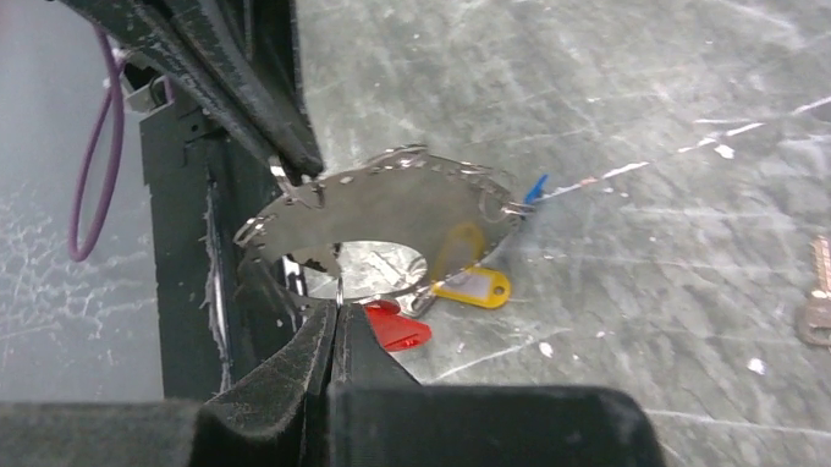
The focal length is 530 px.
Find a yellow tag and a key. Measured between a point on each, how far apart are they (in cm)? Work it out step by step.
Yellow tag: pixel (480, 286), depth: about 30.6 cm
Key: pixel (830, 320), depth: about 24.2 cm
Difference in the image plane: about 14.8 cm
Depth difference = 30.6 - 24.2 = 6.4 cm
Straight-line distance = sqrt(difference in the image plane^2 + depth difference^2) = sqrt(14.8^2 + 6.4^2) = 16.1 cm
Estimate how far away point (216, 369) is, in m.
0.36
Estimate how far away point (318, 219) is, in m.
0.18
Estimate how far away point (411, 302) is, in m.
0.32
